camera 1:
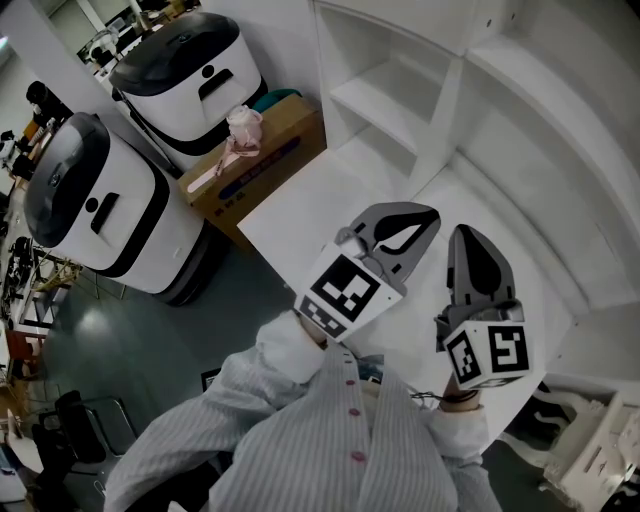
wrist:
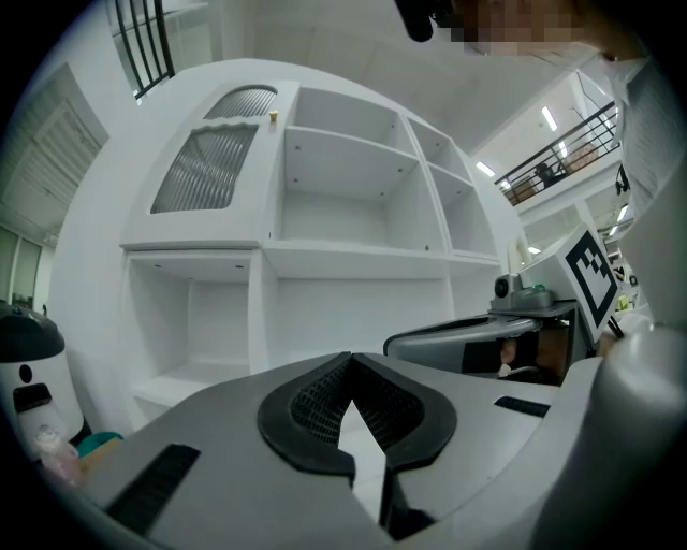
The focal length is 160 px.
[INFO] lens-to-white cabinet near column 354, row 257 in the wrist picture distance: 30.3cm
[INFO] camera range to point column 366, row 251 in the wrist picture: 28.5cm
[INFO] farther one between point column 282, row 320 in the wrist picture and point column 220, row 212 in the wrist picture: Point column 282, row 320 in the wrist picture
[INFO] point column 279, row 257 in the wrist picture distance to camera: 28.0cm
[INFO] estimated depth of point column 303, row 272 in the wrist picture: 40.1cm
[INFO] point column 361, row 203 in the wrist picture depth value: 59.7cm
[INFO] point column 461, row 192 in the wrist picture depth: 52.7cm
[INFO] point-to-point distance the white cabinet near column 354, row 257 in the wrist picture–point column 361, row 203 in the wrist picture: 38.3cm
